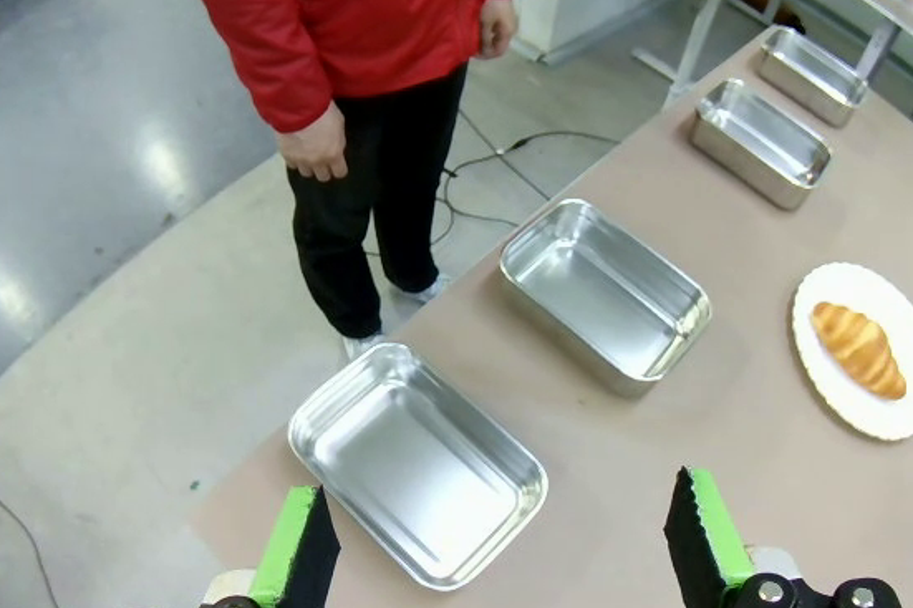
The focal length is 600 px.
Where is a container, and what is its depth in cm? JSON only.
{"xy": [605, 294], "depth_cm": 58.8}
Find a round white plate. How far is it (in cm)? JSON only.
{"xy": [850, 285], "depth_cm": 60.4}
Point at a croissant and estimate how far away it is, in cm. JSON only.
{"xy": [859, 343], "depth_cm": 53.2}
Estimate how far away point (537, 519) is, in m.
0.480
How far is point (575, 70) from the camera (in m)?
2.139
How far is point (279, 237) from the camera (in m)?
1.705
